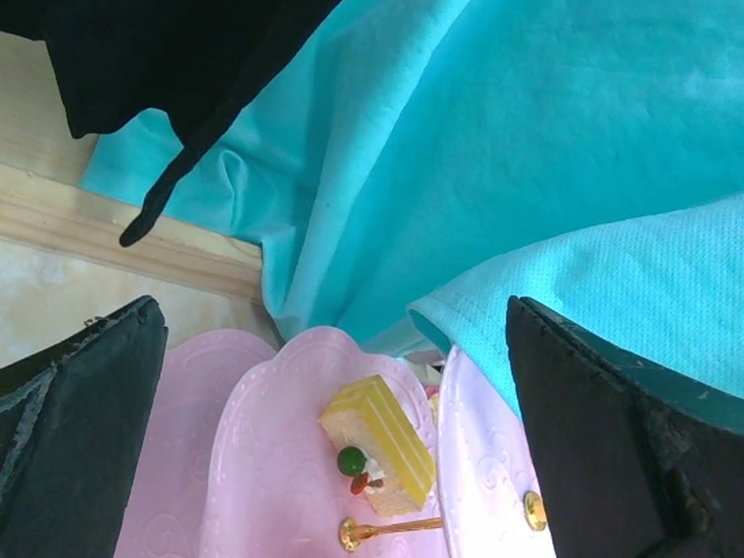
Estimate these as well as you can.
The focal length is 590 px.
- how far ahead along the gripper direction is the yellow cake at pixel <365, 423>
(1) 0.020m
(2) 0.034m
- (2)
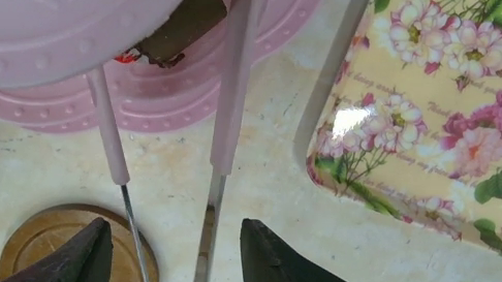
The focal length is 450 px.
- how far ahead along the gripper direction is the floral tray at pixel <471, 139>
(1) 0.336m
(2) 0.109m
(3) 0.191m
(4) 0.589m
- (2)
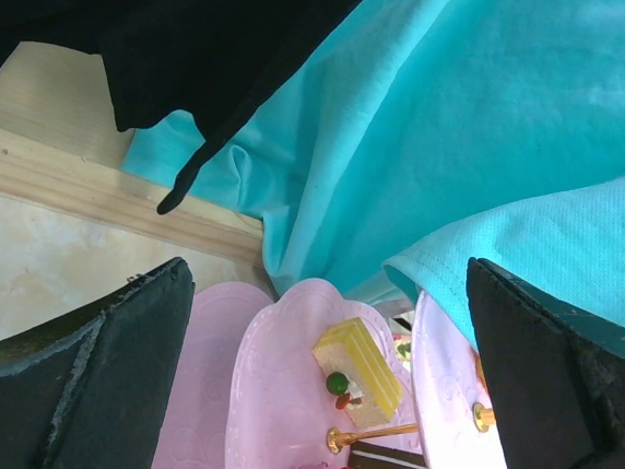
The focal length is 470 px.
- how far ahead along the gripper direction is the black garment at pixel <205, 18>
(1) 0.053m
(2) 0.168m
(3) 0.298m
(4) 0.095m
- (2)
